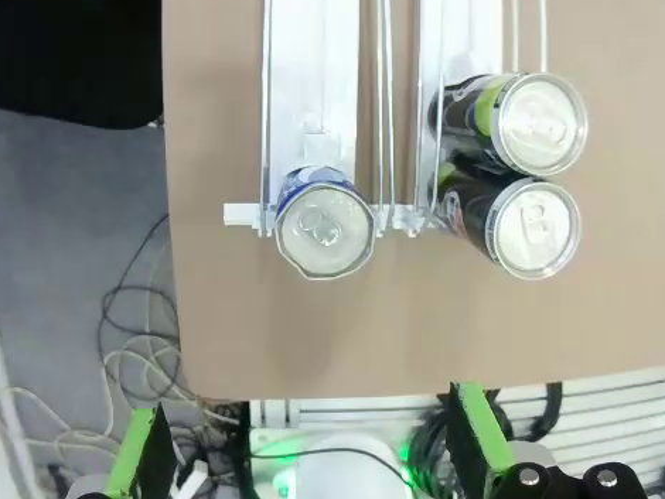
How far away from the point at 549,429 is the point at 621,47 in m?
0.489

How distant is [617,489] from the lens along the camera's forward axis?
84mm

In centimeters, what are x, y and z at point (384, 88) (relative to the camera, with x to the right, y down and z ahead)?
(4.1, -12.3, 37.9)

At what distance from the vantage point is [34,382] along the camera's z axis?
4.475 ft

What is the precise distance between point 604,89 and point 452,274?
0.704 ft

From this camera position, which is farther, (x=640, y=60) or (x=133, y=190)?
(x=133, y=190)

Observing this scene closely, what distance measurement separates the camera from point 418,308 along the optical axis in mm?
434

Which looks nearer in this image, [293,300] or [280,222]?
[280,222]

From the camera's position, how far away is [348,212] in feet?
0.851

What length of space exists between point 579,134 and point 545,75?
0.120 feet

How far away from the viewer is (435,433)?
59.2cm

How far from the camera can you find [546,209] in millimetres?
264

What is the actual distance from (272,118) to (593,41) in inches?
11.20

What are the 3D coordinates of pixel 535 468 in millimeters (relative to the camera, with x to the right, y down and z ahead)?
(43, 45, 95)

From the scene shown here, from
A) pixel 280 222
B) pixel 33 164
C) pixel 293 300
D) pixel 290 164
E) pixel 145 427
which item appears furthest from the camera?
pixel 33 164

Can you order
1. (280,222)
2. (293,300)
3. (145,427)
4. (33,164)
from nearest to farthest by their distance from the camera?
1. (145,427)
2. (280,222)
3. (293,300)
4. (33,164)

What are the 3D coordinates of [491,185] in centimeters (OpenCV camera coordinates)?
(9.2, -3.6, 28.7)

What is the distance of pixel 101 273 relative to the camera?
4.249 ft

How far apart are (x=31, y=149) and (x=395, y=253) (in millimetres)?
1191

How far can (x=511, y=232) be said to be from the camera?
0.266 m

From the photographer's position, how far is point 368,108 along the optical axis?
1.255ft

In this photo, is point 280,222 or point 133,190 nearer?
point 280,222

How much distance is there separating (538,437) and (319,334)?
1.309 ft
